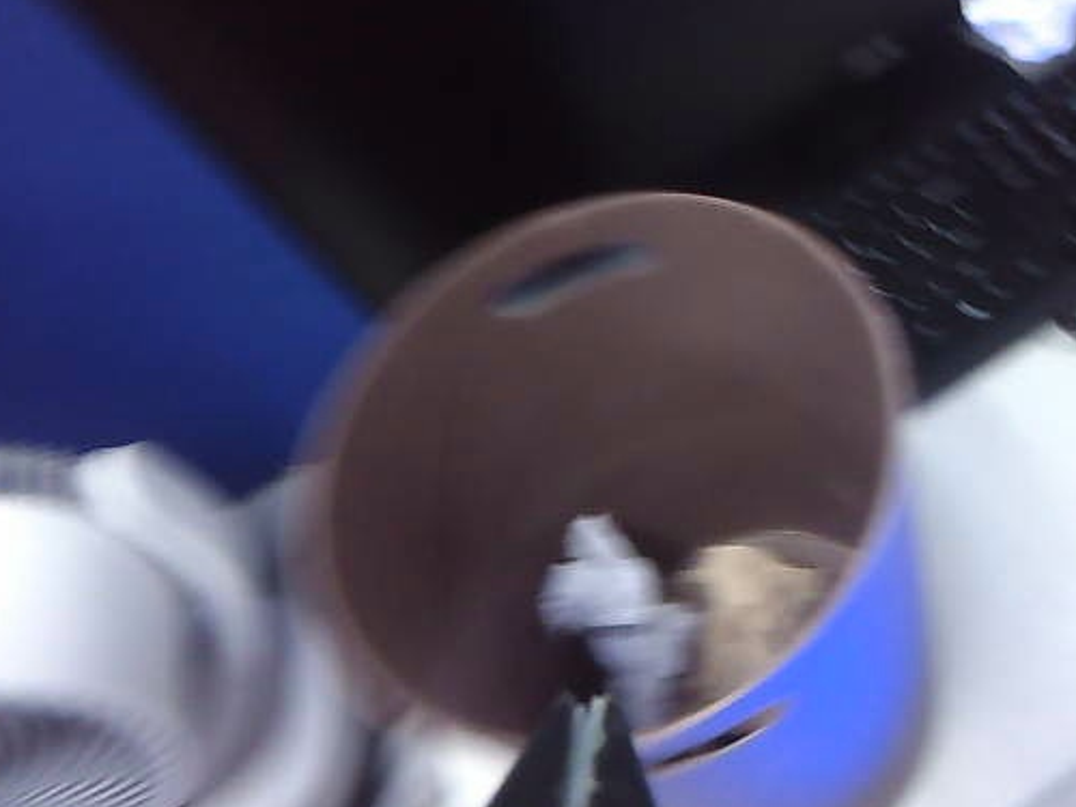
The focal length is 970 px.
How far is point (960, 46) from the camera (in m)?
0.71
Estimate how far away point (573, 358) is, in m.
0.42
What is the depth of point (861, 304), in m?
0.30
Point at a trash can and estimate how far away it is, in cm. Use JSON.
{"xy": [670, 364], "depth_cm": 43.3}
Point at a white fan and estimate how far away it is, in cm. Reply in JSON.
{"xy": [153, 694], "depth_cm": 45.7}
